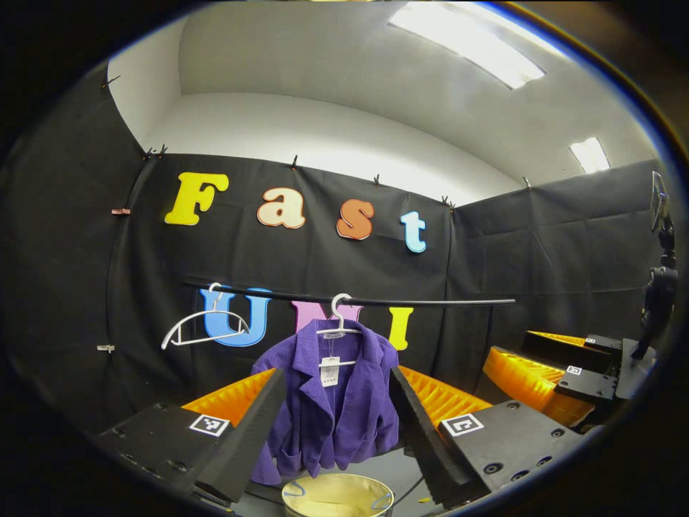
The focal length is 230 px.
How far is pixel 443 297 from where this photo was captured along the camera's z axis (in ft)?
4.018

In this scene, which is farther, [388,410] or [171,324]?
[171,324]

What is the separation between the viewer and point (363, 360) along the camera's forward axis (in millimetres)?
503

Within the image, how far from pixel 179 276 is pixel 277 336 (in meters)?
0.552

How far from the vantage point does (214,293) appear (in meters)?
0.883

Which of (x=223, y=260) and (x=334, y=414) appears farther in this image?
(x=223, y=260)

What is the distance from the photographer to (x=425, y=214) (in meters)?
1.328

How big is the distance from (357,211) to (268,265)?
561 mm

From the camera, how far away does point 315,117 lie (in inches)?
63.13

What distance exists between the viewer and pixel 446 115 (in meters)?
1.539

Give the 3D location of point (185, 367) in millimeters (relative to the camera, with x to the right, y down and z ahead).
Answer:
(-742, 576, 768)

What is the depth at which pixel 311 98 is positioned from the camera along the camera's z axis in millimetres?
1676

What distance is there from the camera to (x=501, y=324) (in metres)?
0.823

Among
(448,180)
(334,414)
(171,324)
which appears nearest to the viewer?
(334,414)

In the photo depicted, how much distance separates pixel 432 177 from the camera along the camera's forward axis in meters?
1.662

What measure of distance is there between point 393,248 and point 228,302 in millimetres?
875

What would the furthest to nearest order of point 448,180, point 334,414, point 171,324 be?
1. point 448,180
2. point 171,324
3. point 334,414

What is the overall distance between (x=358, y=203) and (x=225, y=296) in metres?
0.855

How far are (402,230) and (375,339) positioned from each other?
2.843 feet

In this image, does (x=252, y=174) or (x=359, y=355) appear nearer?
(x=359, y=355)

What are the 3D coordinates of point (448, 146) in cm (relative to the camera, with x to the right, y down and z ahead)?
(101.9, -124.0, 183.5)

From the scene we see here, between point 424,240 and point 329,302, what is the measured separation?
3.065 feet

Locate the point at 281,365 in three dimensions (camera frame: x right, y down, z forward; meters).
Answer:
(-0.129, 0.252, 0.418)
